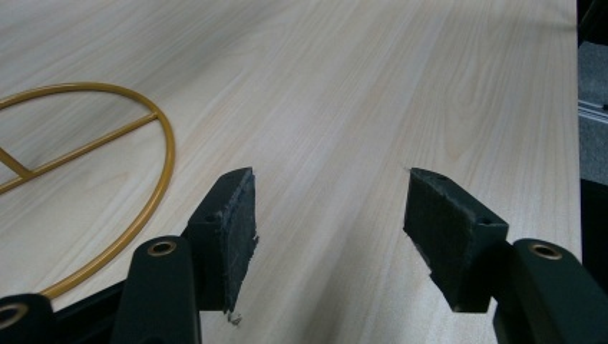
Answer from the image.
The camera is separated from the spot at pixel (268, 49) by 252 mm.
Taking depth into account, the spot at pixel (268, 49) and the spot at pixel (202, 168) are 124 mm apart.
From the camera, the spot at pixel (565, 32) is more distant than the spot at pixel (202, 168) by 89 mm.
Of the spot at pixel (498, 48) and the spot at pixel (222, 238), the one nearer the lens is the spot at pixel (222, 238).
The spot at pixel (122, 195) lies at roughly 171 mm from the camera.
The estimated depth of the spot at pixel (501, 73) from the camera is 236 mm.
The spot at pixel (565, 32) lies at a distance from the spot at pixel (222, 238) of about 349 mm.
